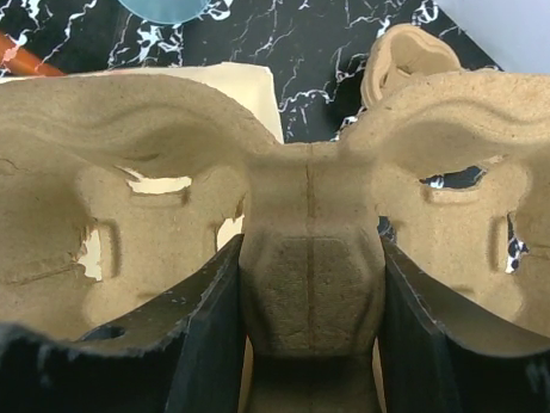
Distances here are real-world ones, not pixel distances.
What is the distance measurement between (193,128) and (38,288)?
0.073 m

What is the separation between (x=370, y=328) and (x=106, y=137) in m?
0.080

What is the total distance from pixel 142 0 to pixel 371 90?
0.234 m

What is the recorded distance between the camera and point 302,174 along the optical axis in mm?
115

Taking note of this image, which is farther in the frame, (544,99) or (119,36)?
(119,36)

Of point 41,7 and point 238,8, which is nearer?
point 41,7

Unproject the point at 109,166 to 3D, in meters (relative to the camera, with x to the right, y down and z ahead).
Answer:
(-0.051, -0.012, 0.147)

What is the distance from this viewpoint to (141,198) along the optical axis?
158mm

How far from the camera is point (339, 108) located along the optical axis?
1.719ft

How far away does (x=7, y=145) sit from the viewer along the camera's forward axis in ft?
0.418

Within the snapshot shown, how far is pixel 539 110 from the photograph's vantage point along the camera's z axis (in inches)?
4.25

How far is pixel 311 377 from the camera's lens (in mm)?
115

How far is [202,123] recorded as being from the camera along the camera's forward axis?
11.4 cm

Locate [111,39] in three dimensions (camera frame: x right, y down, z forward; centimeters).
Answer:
(-15.5, -15.9, 45.1)

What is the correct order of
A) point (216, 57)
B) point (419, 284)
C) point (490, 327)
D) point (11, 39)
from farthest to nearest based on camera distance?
point (216, 57)
point (11, 39)
point (419, 284)
point (490, 327)

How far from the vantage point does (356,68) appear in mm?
533

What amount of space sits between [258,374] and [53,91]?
0.275ft
